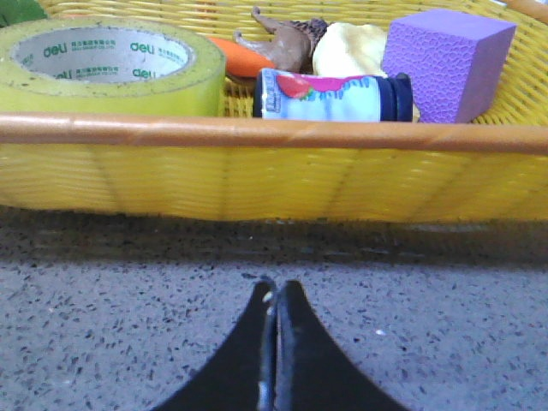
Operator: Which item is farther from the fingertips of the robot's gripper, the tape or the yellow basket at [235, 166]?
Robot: tape
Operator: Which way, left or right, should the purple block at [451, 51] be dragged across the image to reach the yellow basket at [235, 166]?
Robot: left
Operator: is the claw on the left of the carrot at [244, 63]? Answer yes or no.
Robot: no
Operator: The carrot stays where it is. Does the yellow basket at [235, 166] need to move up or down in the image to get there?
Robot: up
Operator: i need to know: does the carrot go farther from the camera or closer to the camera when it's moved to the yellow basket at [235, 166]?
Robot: closer
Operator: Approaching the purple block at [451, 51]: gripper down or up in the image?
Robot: up
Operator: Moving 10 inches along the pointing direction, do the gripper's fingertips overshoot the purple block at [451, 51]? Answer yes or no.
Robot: yes
